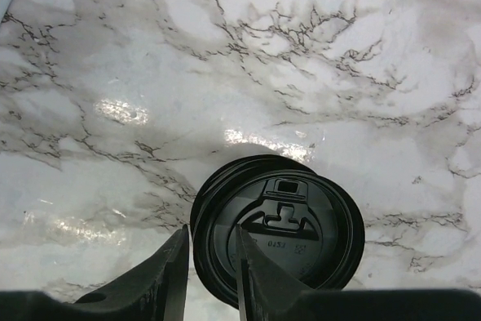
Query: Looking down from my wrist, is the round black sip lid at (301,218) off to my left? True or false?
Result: false
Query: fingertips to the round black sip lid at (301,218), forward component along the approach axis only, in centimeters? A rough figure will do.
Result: approx. 3cm
